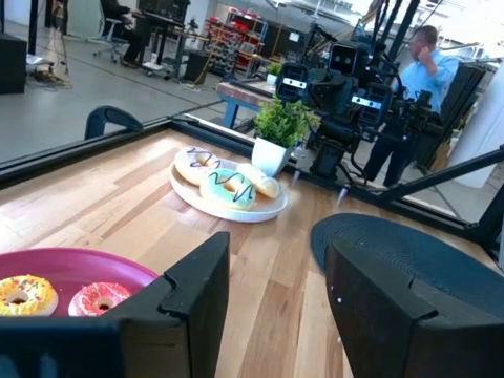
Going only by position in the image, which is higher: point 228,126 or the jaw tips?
Point 228,126.
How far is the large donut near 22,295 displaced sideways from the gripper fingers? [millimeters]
Left 181mm.
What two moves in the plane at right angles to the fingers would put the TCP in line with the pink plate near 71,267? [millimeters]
Left 170mm; down 108mm.
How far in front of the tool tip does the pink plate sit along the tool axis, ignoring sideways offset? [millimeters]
160mm.
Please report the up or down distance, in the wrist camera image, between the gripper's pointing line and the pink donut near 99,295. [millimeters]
Down 116mm.
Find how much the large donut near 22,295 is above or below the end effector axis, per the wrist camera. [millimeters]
Down 102mm.
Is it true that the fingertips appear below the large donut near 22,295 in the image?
No.
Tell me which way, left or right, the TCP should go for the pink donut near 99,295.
Left.
